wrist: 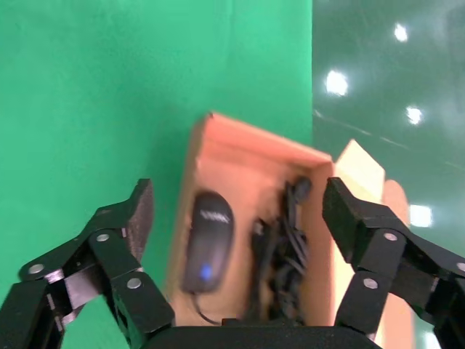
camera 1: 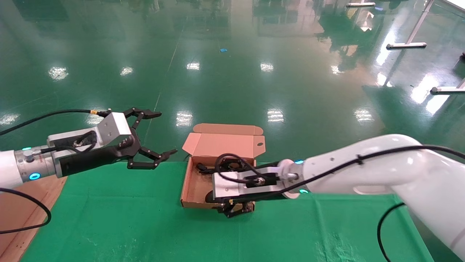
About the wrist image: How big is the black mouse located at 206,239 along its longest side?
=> ~10.2 cm
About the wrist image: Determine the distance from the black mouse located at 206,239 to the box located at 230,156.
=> ~11.5 cm
